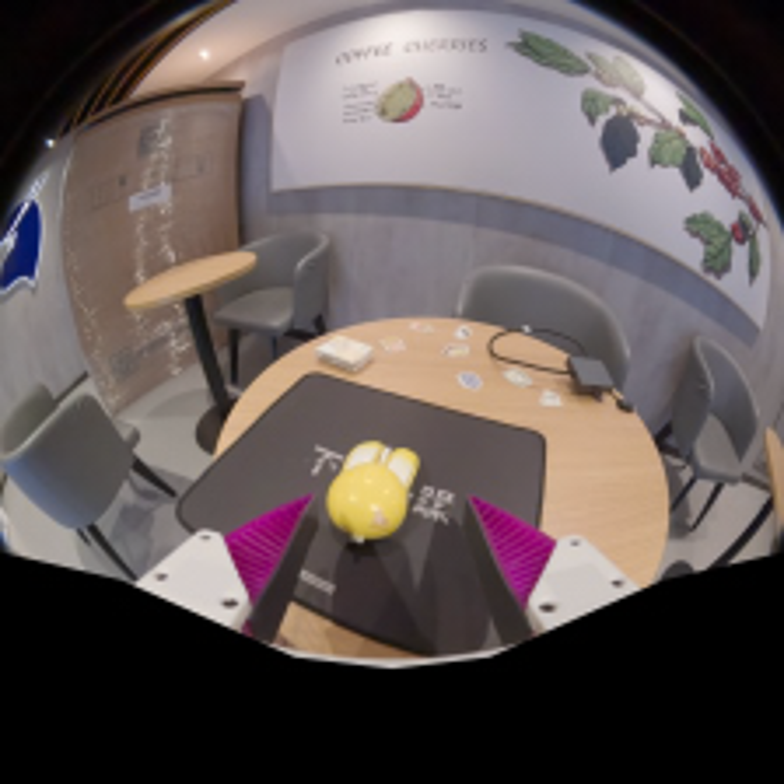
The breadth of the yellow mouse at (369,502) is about two inches.
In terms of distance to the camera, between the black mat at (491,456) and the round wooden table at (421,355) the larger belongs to the round wooden table.
